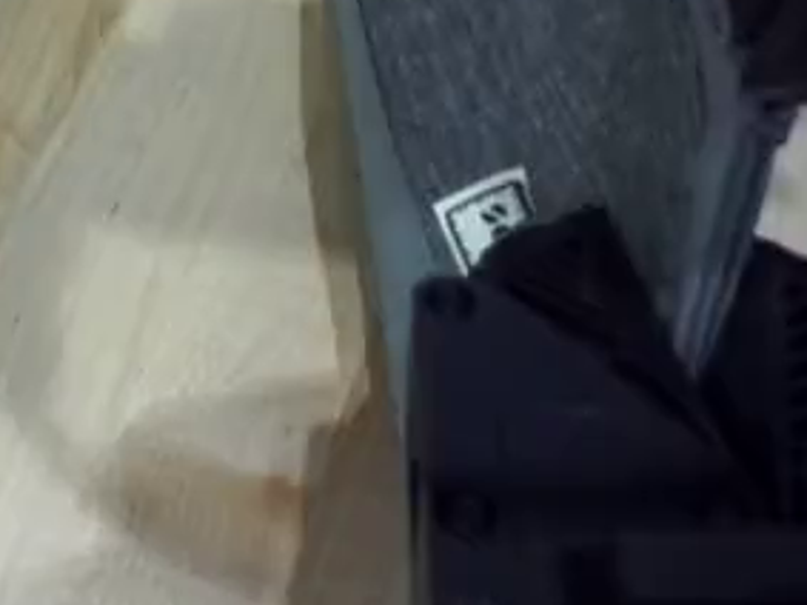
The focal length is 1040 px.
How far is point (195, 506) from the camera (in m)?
0.217
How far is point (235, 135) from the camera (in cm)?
27.0
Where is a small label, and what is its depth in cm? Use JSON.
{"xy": [486, 209], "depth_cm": 19.9}
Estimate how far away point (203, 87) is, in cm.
27.7
